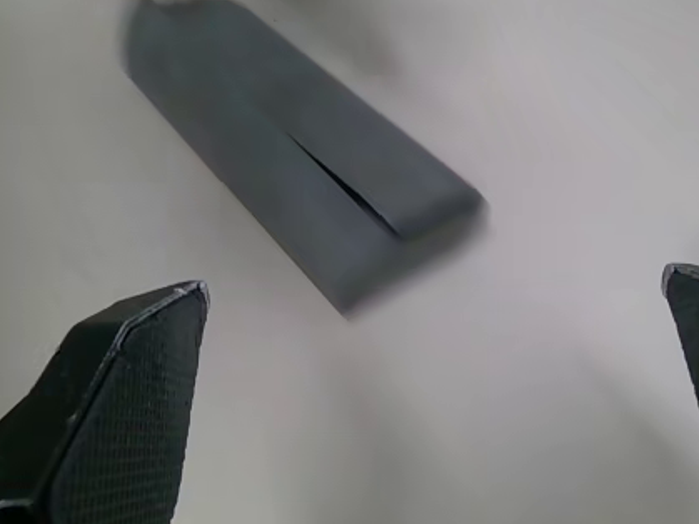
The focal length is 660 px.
Can you tell how far the surface at column 4, row 508 is from the camera, in inches? Tell me briefly. -> About 2.2 inches.
Estimate the camera's range to the surface at column 369, row 347. Report lengths in inches. Tell me briefly. -> Somewhere near 8.4 inches.
Okay, how far behind the surface at column 321, row 334 does the surface at column 184, row 52 sit, in inches? Tell me briefly. -> Looks like 2.0 inches.
For my depth test, please say which of the surface at column 389, row 292 and the surface at column 271, row 30 is the farther object. Tell me briefly. -> the surface at column 271, row 30
Find the depth of the surface at column 87, row 438. Report lengths in inches. Tell me briefly. -> Around 2.5 inches.
How far does the surface at column 321, row 334 sit from the surface at column 4, row 508, in inches? Tell me briefly. -> About 6.3 inches, straight-line.
